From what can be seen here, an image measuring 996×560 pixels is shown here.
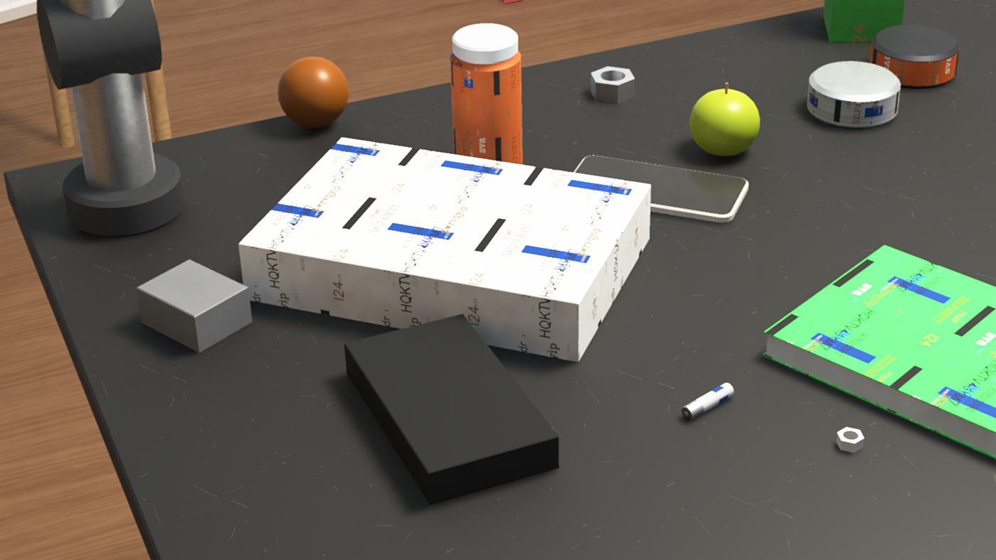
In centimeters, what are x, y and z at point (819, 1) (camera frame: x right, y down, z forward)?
(68.9, -59.8, 364.2)

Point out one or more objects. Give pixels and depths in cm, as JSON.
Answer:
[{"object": "nut", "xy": [612, 85], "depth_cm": 164.0}]

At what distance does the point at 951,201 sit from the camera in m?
1.471

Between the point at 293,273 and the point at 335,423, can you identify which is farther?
the point at 293,273

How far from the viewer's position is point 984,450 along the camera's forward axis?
1.169 metres

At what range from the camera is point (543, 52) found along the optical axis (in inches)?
135.68

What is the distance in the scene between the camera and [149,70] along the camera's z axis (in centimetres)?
140.7

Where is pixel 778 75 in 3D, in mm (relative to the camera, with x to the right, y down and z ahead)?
(280, -204, 1696)

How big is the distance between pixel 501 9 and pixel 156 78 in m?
1.091

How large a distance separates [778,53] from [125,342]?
770 mm

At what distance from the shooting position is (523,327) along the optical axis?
1.274m

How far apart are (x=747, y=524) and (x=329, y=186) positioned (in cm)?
48.5

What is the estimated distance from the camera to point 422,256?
1.308 m

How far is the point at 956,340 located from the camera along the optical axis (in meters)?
1.250

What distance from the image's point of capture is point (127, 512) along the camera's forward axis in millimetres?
2225

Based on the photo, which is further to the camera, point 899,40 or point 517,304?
point 899,40

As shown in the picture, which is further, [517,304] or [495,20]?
[495,20]

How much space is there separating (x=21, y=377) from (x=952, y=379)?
1646 mm
